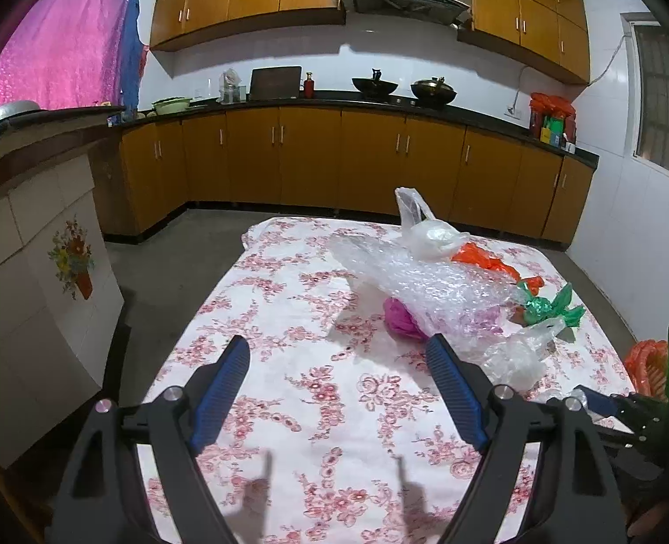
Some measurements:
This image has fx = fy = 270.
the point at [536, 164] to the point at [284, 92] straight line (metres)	1.91
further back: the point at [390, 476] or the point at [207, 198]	point at [207, 198]
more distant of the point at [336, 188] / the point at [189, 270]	point at [336, 188]
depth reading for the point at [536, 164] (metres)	1.30
